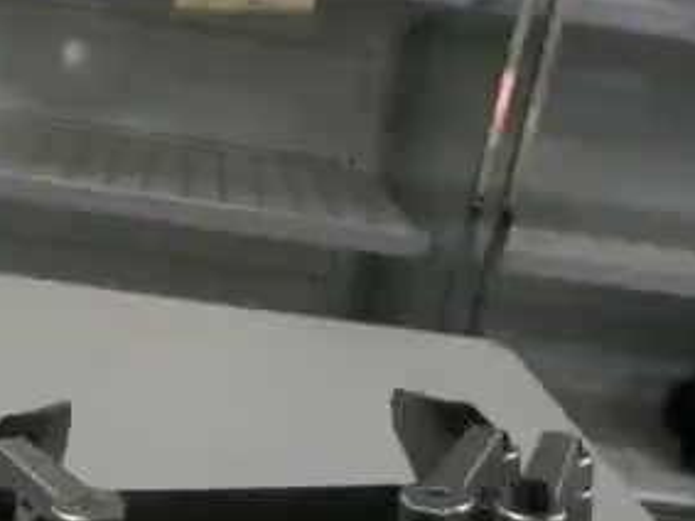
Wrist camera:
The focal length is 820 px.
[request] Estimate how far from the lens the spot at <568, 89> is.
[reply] 158.8 cm
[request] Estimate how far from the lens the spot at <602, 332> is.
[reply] 169.8 cm
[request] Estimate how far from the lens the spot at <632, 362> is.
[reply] 172.7 cm
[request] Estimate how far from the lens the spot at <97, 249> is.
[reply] 149.0 cm
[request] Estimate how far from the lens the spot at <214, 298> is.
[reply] 155.7 cm
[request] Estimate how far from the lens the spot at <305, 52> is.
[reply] 147.3 cm
